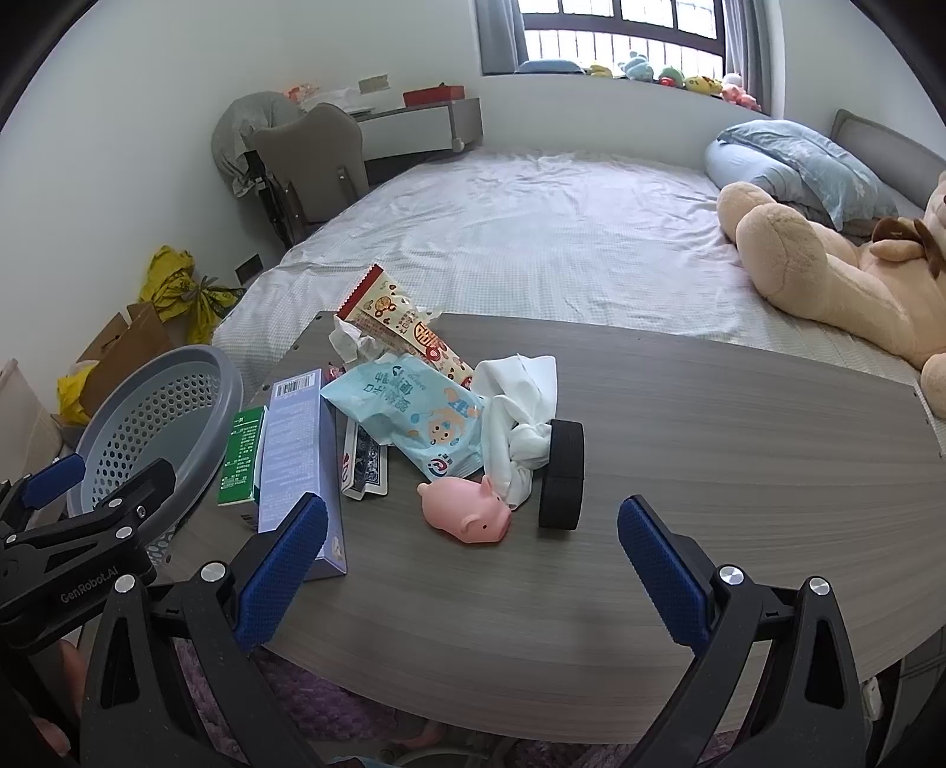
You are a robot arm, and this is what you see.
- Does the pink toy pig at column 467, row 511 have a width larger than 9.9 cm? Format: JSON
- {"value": false}
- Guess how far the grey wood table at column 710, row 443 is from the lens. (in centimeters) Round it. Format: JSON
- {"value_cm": 21}
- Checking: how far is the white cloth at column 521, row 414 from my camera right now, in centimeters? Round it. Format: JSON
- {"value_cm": 21}
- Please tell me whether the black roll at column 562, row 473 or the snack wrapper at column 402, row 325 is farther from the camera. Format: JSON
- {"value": "snack wrapper"}
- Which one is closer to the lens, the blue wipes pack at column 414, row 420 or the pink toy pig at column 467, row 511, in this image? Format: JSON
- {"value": "pink toy pig"}
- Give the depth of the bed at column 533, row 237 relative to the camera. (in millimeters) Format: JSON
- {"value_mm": 650}
